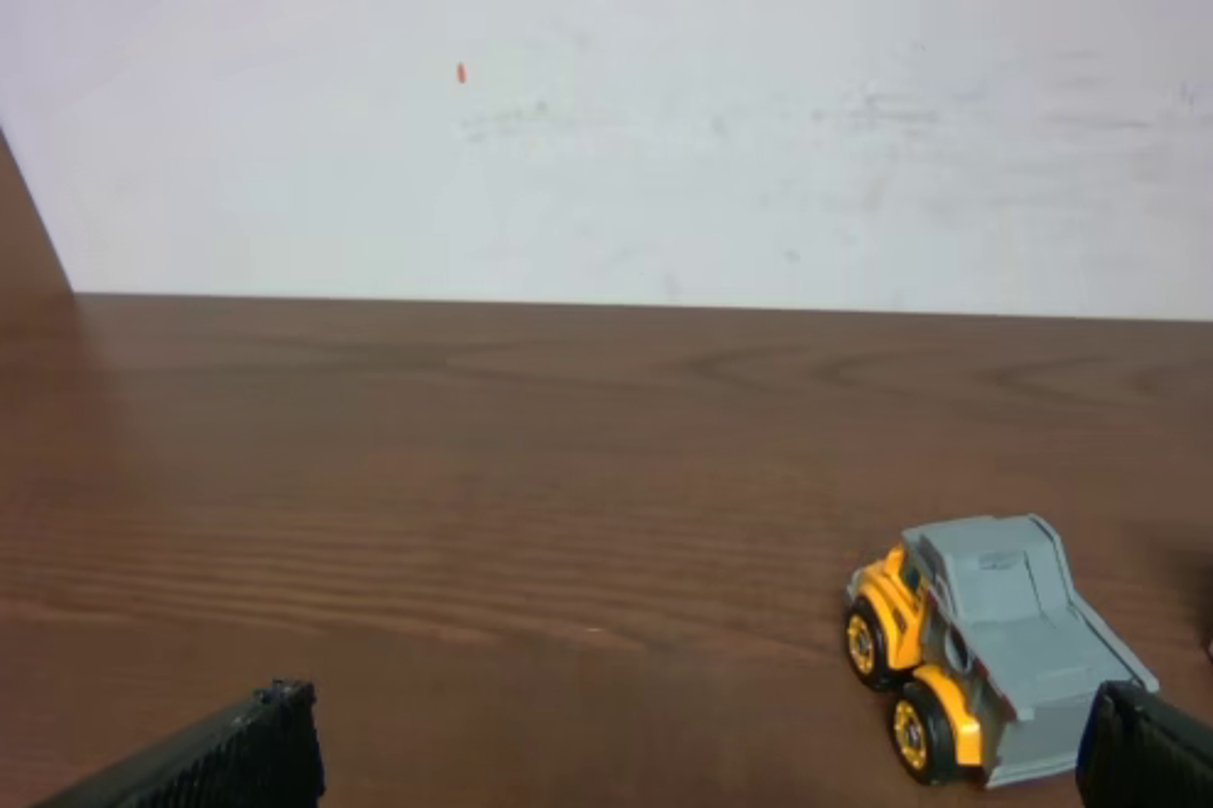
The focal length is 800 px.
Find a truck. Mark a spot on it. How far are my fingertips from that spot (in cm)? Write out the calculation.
Where the fingertips would meet: at (681, 725), depth ≈ 9.5 cm
Truck: at (990, 649), depth ≈ 24.3 cm
Ahead = object depth - fingertip depth = 24.3 - 9.5 = 14.8 cm
Right of the fingertips ≈ 9.3 cm
Down from the fingertips ≈ 2.9 cm
Distance = √(ahead² + right² + down²) = √(14.8² + 9.3² + 2.9²) = 17.7 cm
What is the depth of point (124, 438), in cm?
46.8
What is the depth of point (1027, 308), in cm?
59.4
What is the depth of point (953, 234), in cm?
57.0
